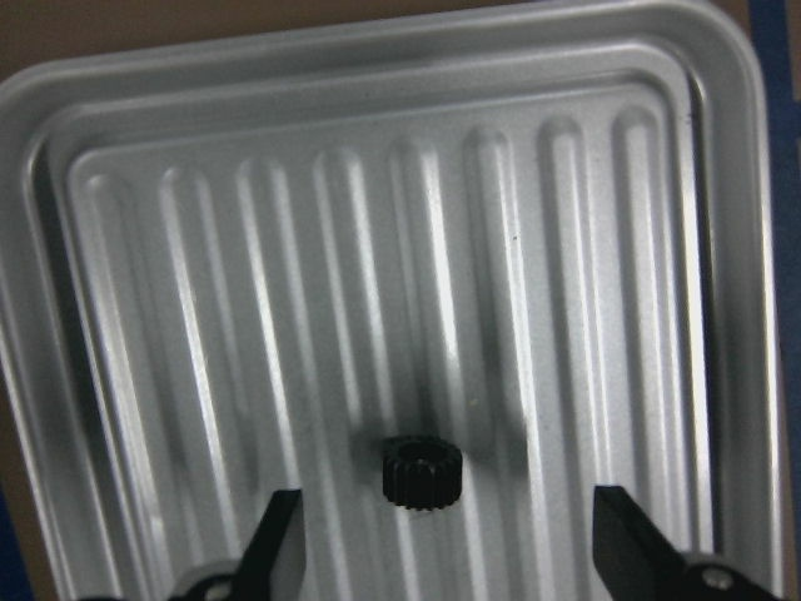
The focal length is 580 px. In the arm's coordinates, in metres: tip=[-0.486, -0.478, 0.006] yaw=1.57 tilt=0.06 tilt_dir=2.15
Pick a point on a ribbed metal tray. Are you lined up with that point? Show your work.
Ribbed metal tray: at (374, 63)
Spot straight below the gripper: (445, 510)
Offset right in the image ≈ -0.017 m
Offset up in the image ≈ 0.119 m
Image right, in the arm's axes = (cos(yaw), sin(yaw)) = (cos(1.57), sin(1.57)) = (0.001, 1.000)
Image up, in the arm's axes = (-sin(yaw), cos(yaw)) = (-1.000, 0.001)
Move = offset right × image right + offset up × image up = -0.017 × (0.001, 1.000) + 0.119 × (-1.000, 0.001) = (-0.119, -0.017) m
New position = tip + move = (-0.486, -0.478) + (-0.119, -0.017) = (-0.605, -0.495) m
Distance to move = √((-0.119)² + (-0.017)²) = 0.120 m
Lined up (within 0.02 m)? 0.120 ≥ 0.02, so no
